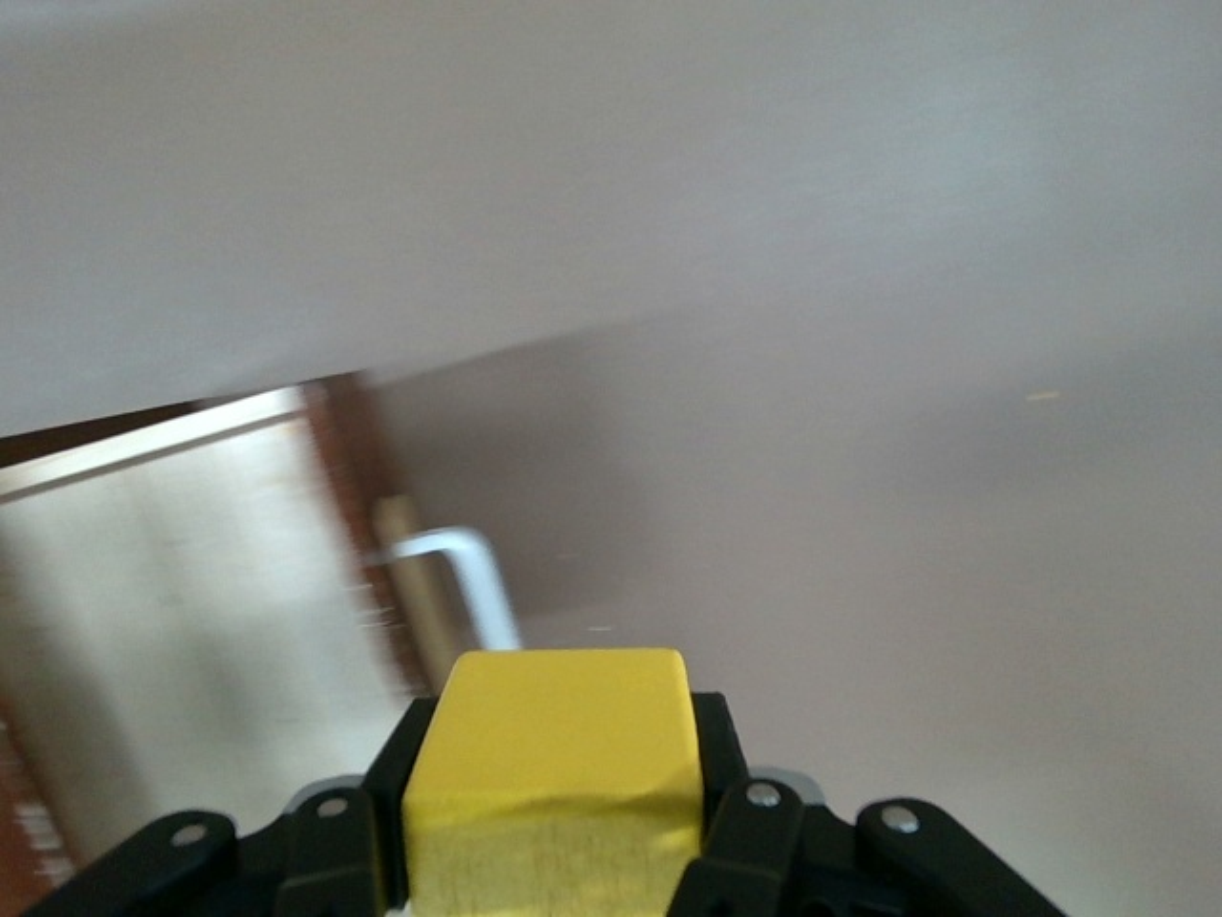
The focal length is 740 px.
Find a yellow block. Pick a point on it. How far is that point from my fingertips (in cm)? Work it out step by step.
Where the fingertips would meet: pixel (567, 730), depth ≈ 16.4 cm
Yellow block: pixel (554, 793), depth ≈ 11.8 cm
Ahead = object depth - fingertip depth = 11.8 - 16.4 = -4.6 cm
Right of the fingertips ≈ 0.1 cm
Down from the fingertips ≈ -0.7 cm
Total distance = √(ahead² + right² + down²) = √((-4.6)² + 0.1² + (-0.7)²) = 4.7 cm
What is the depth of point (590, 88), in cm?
43.5
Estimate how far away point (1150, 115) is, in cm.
42.6
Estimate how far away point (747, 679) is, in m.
0.506
